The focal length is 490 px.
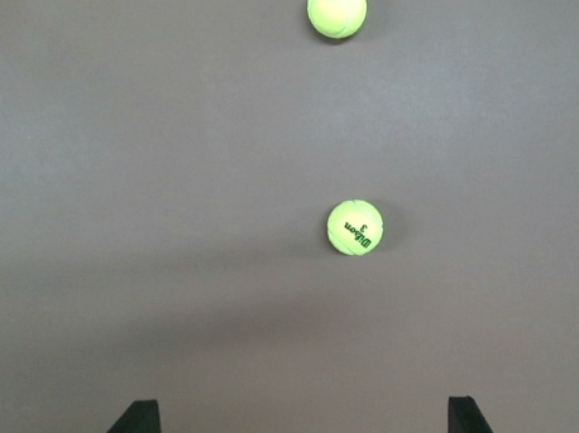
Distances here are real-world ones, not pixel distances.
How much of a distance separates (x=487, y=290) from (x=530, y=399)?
16.9cm

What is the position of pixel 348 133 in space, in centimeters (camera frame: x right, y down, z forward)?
(7.6, -10.6, 62.1)

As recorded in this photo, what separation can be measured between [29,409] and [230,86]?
1.734ft

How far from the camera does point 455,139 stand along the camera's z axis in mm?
607

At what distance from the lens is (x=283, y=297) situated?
65.5cm

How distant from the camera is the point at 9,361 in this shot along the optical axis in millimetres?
704

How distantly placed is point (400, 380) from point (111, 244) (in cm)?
42.8

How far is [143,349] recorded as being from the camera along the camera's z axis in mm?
683

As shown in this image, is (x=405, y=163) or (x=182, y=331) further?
(x=182, y=331)

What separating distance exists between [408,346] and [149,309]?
353mm

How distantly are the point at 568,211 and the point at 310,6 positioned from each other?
412 millimetres

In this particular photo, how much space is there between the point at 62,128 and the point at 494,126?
553 mm

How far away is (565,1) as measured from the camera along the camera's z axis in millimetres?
574

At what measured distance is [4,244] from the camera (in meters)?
0.684

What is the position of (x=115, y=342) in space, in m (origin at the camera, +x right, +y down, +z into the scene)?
(-0.235, 0.173, 0.686)

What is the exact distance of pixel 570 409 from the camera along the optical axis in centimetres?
63.2

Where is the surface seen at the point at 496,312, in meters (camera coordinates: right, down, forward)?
(0.277, 0.129, 0.627)

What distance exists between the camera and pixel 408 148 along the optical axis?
2.017ft

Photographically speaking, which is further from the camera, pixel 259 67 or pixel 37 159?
pixel 37 159

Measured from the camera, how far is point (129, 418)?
0.494 ft
